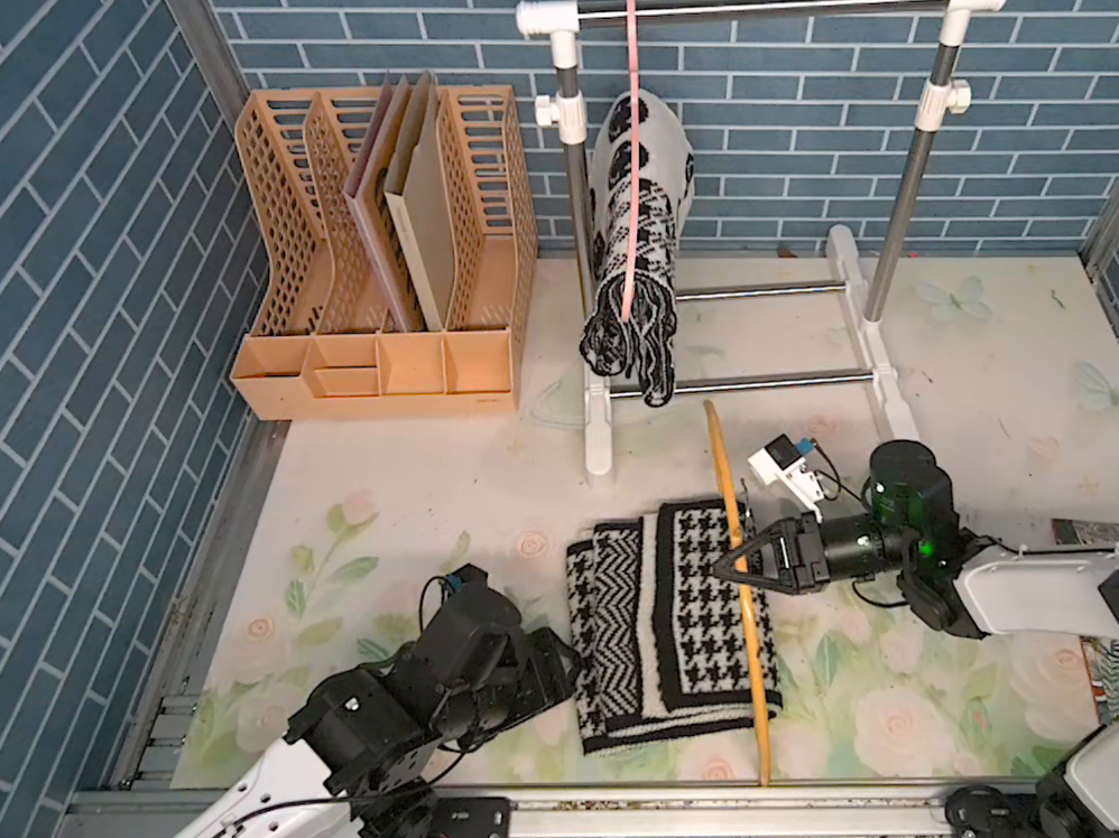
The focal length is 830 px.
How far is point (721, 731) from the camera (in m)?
0.797
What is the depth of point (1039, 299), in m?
1.200
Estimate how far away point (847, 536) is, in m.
0.753
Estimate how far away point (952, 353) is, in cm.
113.8
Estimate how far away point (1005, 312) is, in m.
1.187
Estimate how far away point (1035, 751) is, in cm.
80.7
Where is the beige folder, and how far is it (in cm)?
(421, 210), 89.6 cm
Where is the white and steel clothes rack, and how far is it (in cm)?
(884, 374), 105.2 cm
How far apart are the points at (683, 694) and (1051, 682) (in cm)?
38.3
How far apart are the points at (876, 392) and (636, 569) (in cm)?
38.4
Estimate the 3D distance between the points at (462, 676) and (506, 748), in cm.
23.1
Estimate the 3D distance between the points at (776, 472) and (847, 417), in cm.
28.8
